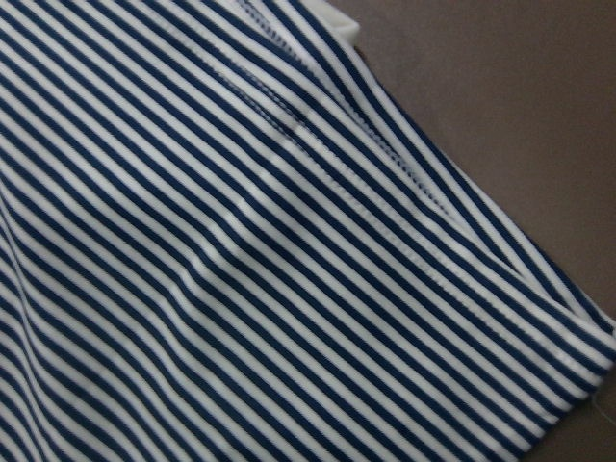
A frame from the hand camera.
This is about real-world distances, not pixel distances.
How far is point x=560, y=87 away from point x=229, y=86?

Around 12.2 cm.

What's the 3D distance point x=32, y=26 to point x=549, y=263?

Roughly 21.8 cm.

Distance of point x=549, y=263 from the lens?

Somewhere near 15.8 cm.

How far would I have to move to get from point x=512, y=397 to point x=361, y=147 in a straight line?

~10.3 cm

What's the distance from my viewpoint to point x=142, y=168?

About 16.7 cm.

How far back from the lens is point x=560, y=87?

16.1 cm from the camera.

